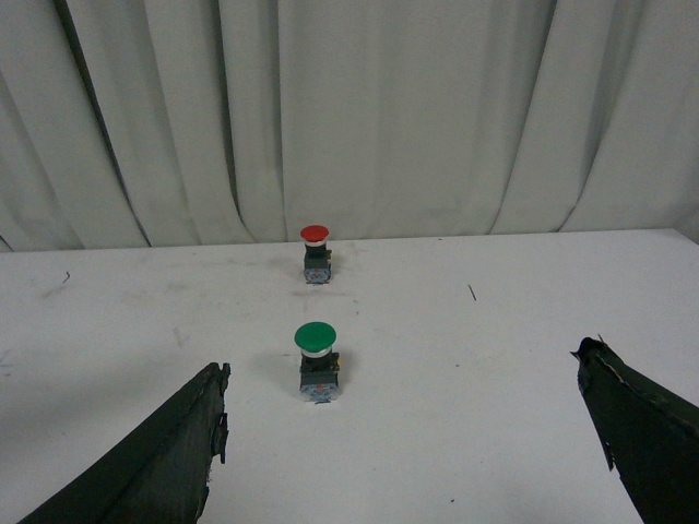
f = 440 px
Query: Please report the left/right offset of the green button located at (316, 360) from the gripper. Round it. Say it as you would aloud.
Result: Left by four centimetres
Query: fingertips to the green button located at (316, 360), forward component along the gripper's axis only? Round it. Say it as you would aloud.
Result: Twenty-three centimetres
